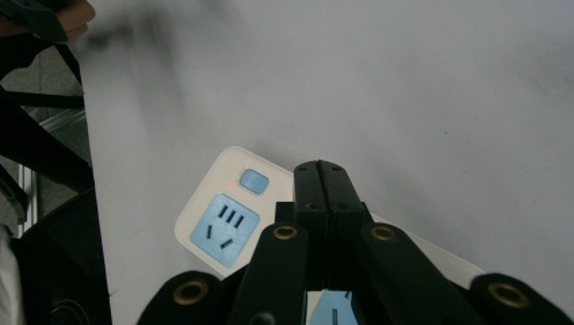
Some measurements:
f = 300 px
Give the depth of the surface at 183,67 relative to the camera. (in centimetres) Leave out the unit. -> 27.6
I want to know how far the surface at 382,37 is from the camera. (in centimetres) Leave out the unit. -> 23.1
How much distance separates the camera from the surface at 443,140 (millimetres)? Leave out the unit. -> 190
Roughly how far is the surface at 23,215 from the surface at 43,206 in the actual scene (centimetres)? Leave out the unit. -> 7.9
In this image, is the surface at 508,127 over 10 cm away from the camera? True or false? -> true
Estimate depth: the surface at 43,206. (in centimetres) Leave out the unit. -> 115.2
